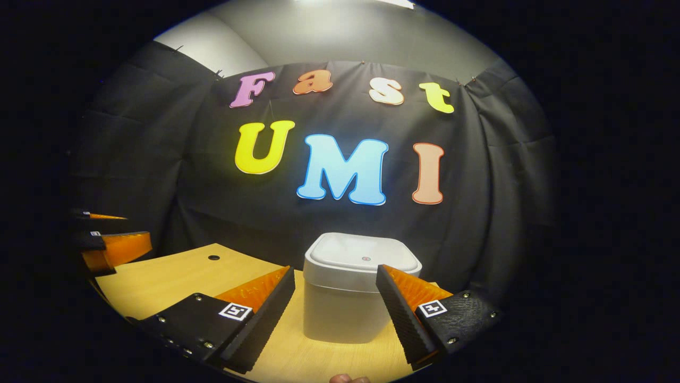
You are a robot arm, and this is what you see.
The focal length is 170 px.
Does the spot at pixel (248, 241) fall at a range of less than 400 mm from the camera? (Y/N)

N

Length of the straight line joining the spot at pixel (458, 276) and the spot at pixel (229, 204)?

about 1123 mm

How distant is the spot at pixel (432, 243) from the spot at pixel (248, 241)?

about 780 mm

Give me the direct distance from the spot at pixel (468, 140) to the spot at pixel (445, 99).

about 284 mm

